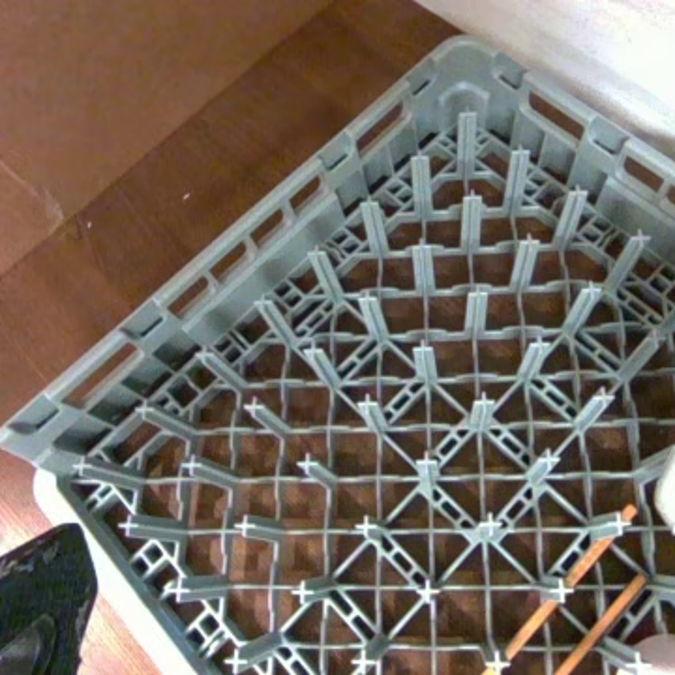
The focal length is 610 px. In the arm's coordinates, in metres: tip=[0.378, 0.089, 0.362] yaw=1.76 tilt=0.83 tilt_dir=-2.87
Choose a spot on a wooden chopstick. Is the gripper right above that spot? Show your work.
Wooden chopstick: at (602, 544)
Going straight down, the gripper lands at: (432, 572)
Offset right in the image ~ 0.118 m
Offset up in the image ~ 0.018 m
Image right, in the arm's axes = (cos(yaw), sin(yaw)) = (cos(1.76), sin(1.76)) = (-0.188, 0.982)
Image up, in the arm's axes = (-sin(yaw), cos(yaw)) = (-0.982, -0.188)
Move = offset right * image right + offset up * image up = 0.118 * (-0.188, 0.982) + 0.018 * (-0.982, -0.188) = (-0.040, 0.112) m
Target = tip + move = (0.378, 0.089) + (-0.040, 0.112) = (0.338, 0.201) m
Distance to move = sqrt((-0.040)**2 + 0.112**2) = 0.119 m
Lined up (within 0.02 m)? 0.119 >= 0.02, so no
